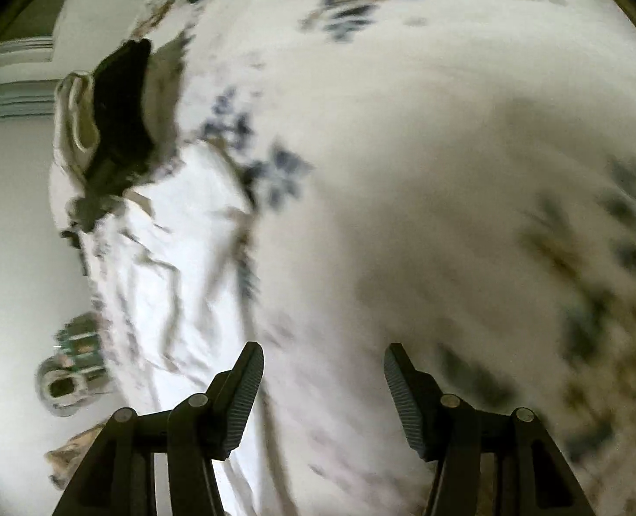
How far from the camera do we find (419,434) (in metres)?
0.059

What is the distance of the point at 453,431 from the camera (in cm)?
5.3

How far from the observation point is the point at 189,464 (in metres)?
0.045

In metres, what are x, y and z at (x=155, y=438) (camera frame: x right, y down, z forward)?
(-0.047, 0.051, 0.053)

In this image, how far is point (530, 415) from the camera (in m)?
0.050

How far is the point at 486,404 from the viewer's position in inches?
3.73

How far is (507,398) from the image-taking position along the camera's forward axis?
0.089 m

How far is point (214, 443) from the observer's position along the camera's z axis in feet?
0.197

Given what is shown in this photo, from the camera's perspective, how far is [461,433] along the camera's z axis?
51mm

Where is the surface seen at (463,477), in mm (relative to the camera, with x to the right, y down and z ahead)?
(32, 47, 37)

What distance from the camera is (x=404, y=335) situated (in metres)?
0.119
